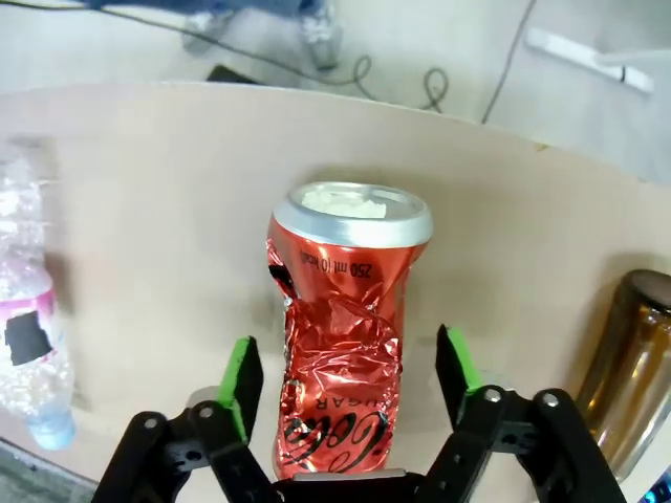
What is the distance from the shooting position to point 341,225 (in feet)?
0.337

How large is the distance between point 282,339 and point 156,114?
0.353 feet

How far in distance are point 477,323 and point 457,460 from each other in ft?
0.299

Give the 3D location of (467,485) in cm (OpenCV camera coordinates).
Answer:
(2.8, 4.8, 6.8)

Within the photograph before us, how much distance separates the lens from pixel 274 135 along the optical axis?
0.131 m

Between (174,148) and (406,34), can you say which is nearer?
(174,148)

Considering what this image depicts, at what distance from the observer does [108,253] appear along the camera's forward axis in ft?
0.497

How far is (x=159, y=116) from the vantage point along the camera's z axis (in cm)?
12.9

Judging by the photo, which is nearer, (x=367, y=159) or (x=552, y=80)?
(x=367, y=159)

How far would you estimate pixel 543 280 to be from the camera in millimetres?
148

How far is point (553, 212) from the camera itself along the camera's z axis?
137 millimetres

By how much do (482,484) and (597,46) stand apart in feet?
3.361

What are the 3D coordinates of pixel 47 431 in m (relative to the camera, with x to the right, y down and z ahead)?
(-0.168, 0.100, 0.160)

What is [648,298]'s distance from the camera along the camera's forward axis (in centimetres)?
11.8

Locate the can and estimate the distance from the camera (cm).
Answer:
(341, 347), 11.4 cm

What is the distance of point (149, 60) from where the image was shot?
30.13 inches

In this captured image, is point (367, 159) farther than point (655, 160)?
No

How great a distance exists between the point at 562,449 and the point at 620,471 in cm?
13.1
